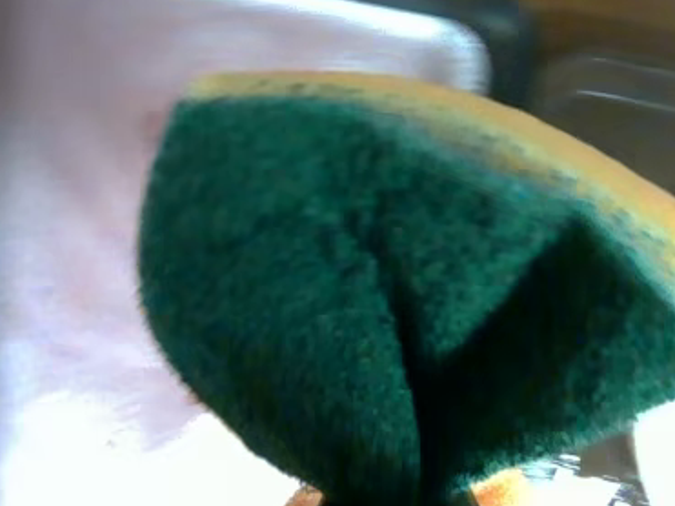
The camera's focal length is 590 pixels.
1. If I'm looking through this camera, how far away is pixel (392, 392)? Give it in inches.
Estimated at 2.7 in.
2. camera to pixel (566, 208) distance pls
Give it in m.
Roughly 0.063 m from the viewpoint.
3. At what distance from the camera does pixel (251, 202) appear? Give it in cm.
6.9 cm from the camera.
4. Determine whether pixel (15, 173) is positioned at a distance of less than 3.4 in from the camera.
No.
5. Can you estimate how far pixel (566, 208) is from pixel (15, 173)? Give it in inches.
About 7.7 in, straight-line.
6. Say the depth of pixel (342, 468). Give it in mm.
About 71 mm.
